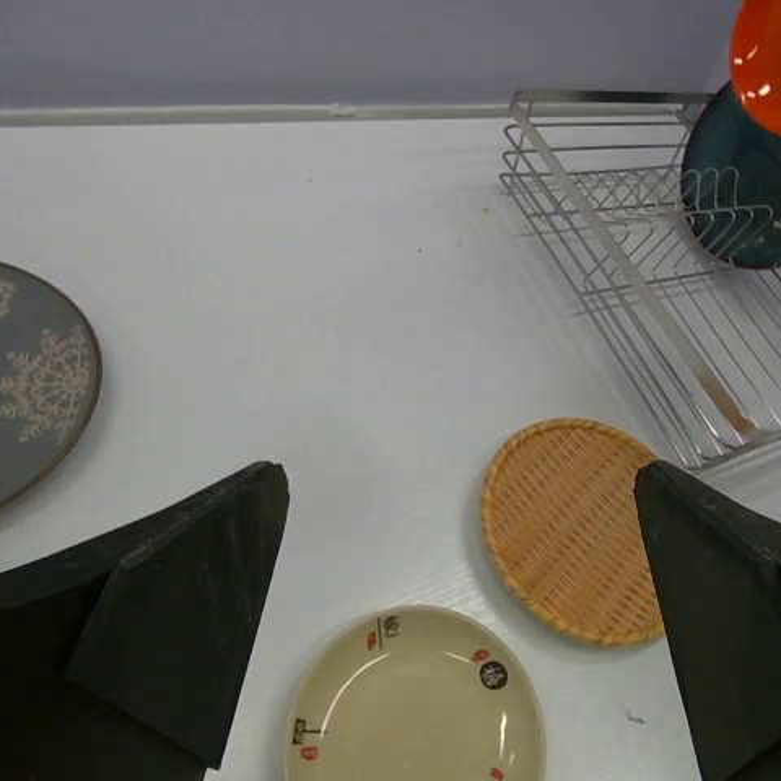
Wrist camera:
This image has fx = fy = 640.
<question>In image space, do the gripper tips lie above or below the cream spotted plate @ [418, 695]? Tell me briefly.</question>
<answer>In the picture, the gripper tips are above the cream spotted plate @ [418, 695].</answer>
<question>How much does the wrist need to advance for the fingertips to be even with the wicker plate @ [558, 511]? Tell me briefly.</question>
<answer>Still 6.1 inches.</answer>
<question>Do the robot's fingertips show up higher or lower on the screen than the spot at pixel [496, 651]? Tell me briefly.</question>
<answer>In the image, the robot's fingertips appear higher than the spot at pixel [496, 651].</answer>
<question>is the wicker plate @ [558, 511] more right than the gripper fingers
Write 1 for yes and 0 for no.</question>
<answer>1</answer>
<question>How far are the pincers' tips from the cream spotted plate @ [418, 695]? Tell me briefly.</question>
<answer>approx 11.4 inches</answer>
